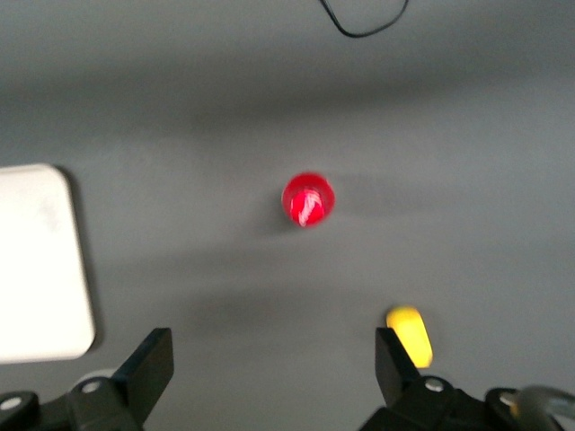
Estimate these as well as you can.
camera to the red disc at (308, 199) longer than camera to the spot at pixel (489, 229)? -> No.
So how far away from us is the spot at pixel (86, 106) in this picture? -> About 42.7 centimeters.
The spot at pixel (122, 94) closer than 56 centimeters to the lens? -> Yes.
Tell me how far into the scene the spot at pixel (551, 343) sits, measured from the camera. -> About 45.1 centimeters.
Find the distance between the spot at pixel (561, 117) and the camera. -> About 41.1 centimeters.
